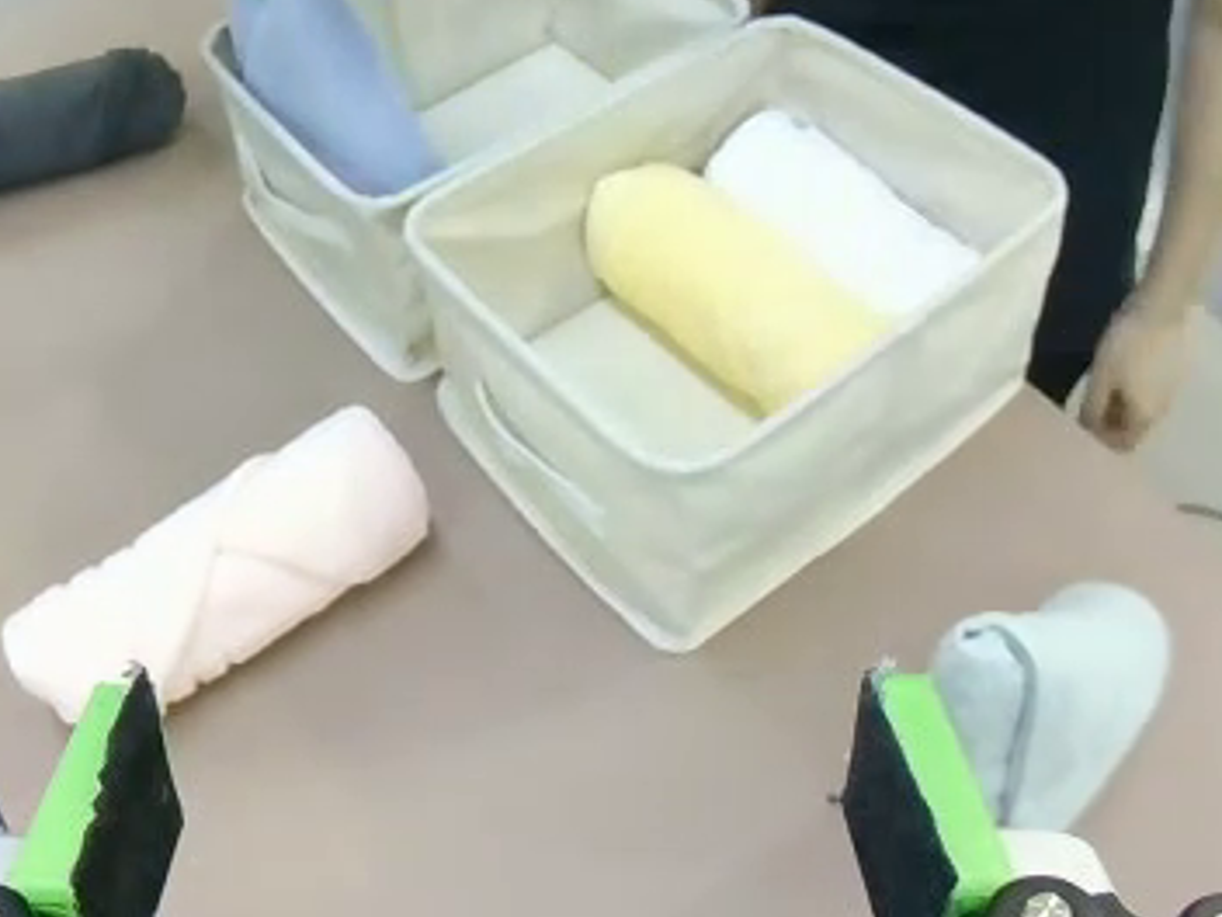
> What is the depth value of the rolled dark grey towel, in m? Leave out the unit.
0.854
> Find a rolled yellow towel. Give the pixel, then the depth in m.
x=720, y=290, 0.665 m
